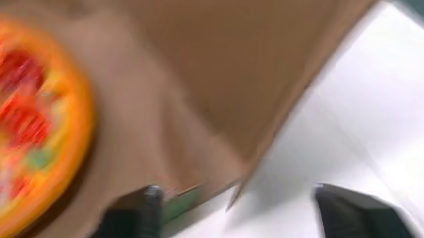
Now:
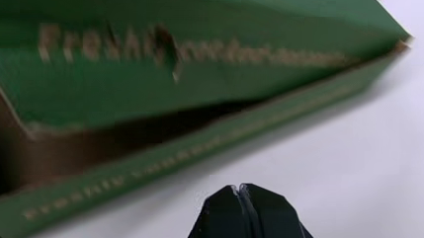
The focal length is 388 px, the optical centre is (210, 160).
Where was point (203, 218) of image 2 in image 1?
on the gripper
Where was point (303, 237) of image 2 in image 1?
on the gripper
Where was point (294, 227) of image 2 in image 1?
on the gripper
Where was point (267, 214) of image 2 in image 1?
on the gripper
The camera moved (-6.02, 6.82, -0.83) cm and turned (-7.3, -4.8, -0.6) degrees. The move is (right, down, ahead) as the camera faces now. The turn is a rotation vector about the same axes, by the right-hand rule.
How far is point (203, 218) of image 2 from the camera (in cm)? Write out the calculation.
In image 1: it moves with the camera, so can't triangulate
Estimated depth ≈ 7.6 cm
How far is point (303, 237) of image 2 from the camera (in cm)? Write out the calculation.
In image 1: it moves with the camera, so can't triangulate
Estimated depth ≈ 7.1 cm
